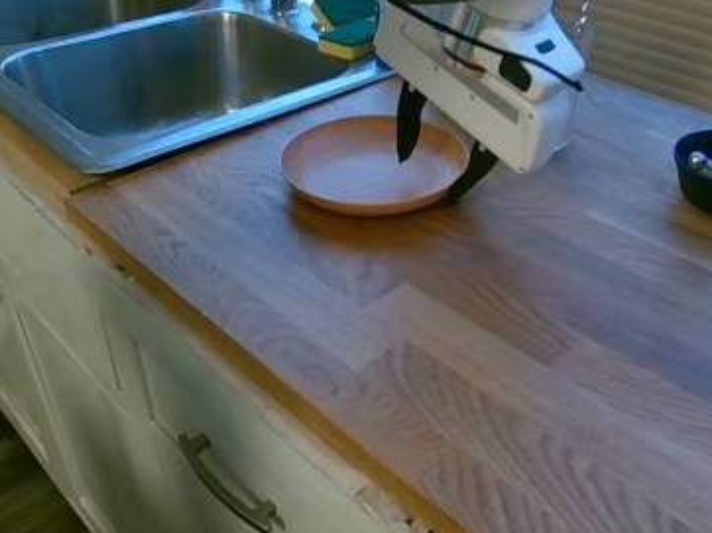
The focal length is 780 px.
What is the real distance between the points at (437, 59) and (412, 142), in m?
0.116
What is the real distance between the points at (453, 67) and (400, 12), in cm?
7.1
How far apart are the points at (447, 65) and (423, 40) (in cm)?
3.2
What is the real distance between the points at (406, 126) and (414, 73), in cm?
6.4
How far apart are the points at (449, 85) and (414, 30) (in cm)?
5.9
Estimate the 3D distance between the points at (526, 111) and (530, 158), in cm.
4.2
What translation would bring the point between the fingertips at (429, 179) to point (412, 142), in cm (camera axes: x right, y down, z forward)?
-1.8, -3.7, 0.1
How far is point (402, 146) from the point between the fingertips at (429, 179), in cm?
4.3
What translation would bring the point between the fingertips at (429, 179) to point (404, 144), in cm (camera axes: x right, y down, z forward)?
-2.5, -3.4, -0.9
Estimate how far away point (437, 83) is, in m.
0.686
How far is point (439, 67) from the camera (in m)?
0.677
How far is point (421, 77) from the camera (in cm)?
69.7
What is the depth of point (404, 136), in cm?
75.7
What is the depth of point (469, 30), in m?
0.604
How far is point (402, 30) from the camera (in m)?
0.692
